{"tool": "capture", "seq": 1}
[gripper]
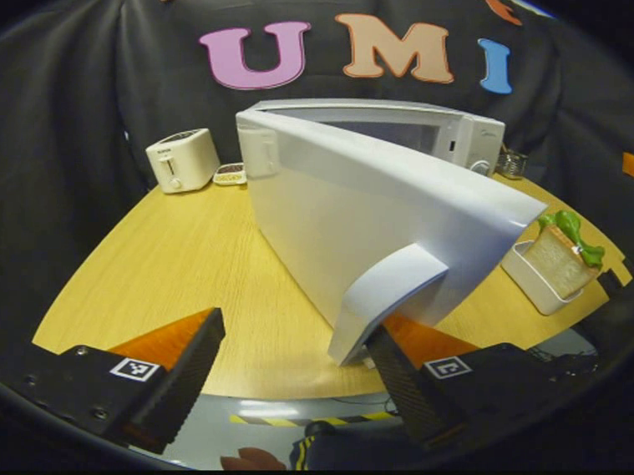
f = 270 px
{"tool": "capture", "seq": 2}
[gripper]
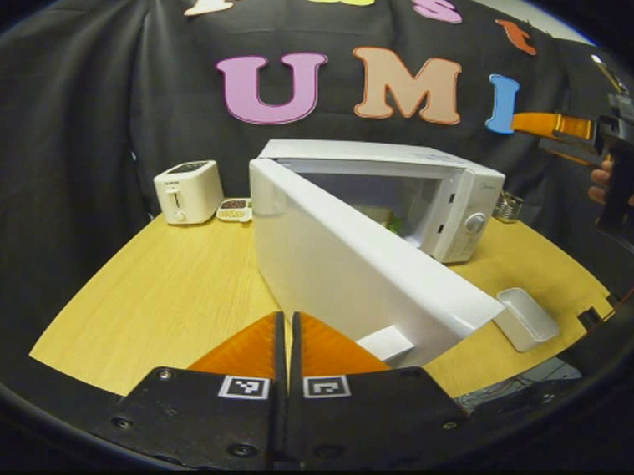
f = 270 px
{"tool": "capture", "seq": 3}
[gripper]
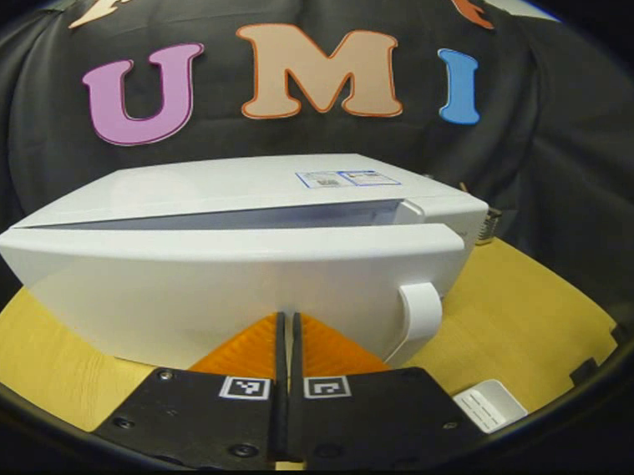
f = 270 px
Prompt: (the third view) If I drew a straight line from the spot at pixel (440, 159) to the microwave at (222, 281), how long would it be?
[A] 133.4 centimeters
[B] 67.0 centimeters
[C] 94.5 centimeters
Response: B

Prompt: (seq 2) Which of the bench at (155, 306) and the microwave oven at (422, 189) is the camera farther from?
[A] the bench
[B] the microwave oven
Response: B

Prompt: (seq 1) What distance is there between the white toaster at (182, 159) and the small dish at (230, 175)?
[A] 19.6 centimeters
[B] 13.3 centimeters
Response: B

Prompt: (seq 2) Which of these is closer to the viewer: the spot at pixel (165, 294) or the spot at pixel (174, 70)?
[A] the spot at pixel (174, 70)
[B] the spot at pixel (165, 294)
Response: B

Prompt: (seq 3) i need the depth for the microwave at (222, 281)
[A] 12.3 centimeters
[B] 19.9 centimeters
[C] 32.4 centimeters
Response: A

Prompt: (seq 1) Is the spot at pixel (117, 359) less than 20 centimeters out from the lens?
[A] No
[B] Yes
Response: B

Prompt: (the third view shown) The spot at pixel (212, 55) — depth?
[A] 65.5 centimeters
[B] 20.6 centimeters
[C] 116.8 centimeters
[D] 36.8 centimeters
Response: D

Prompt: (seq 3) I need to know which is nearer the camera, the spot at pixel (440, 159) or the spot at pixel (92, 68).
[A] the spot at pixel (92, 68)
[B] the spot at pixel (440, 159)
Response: A

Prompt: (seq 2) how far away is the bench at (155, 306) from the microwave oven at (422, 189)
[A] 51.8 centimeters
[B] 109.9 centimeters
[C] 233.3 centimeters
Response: A

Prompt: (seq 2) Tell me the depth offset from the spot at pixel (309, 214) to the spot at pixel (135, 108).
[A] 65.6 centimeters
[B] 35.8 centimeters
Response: B

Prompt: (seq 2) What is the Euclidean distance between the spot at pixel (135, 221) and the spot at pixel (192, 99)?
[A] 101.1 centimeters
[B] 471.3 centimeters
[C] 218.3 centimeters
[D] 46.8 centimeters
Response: D

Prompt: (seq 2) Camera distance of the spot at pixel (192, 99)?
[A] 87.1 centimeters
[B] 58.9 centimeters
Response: B

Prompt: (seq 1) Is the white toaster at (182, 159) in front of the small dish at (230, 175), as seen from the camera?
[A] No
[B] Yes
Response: B

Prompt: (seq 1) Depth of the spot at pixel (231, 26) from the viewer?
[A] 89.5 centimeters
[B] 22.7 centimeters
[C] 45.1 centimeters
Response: C

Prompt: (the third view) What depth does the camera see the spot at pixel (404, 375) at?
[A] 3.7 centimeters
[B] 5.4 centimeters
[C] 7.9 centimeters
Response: C

